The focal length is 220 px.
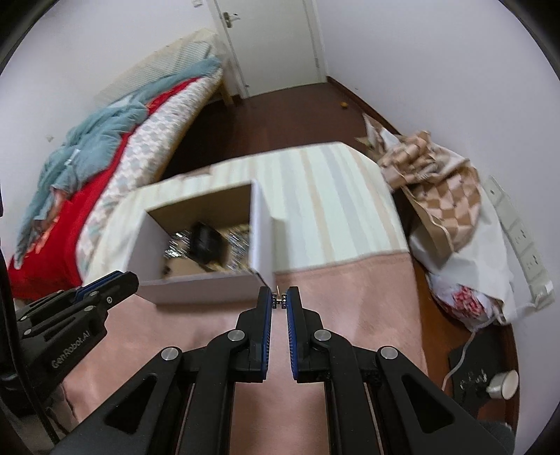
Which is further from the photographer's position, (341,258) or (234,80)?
(234,80)

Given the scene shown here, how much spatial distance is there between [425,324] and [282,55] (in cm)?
239.5

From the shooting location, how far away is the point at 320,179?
1.067 feet

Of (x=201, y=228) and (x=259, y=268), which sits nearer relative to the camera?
(x=259, y=268)

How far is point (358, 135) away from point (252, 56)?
1455 mm

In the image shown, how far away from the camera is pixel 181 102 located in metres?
0.894

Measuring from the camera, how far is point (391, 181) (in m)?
0.533

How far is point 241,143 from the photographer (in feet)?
4.397

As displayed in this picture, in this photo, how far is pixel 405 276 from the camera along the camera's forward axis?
217 millimetres

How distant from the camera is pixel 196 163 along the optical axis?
1.322 meters

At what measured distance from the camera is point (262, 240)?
0.221m

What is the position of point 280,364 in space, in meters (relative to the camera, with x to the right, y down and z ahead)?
(0.002, 0.130, 0.192)

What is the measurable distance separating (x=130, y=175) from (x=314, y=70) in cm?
215.5

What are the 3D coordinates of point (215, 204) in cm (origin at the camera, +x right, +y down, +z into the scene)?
(-8.5, -4.3, 27.7)

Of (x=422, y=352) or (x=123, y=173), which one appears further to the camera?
(x=123, y=173)

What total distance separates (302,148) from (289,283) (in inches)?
10.30

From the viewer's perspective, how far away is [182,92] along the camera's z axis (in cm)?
101.8

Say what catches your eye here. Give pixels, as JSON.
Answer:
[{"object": "white power strip", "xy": [522, 238]}]
